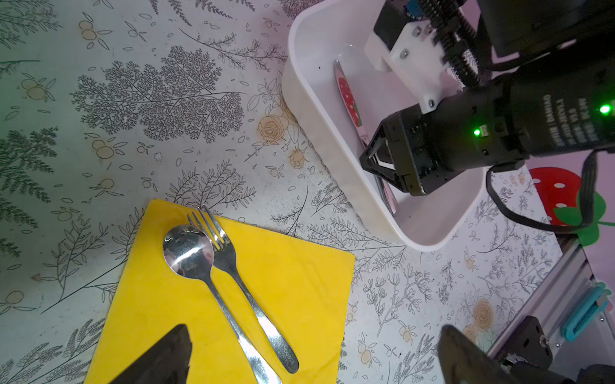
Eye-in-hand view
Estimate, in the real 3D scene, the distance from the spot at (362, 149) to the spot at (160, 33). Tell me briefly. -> Around 23.1 cm.
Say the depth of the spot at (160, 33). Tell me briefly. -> Depth: 24.3 cm.
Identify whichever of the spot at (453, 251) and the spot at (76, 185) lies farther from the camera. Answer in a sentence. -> The spot at (453, 251) is further away.
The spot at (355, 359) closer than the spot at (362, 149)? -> Yes
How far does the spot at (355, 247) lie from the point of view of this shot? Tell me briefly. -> About 28.3 cm from the camera.
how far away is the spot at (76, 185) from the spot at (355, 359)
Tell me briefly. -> Roughly 29.0 cm in a straight line.
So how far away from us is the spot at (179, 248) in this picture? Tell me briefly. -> Close to 20.1 cm.
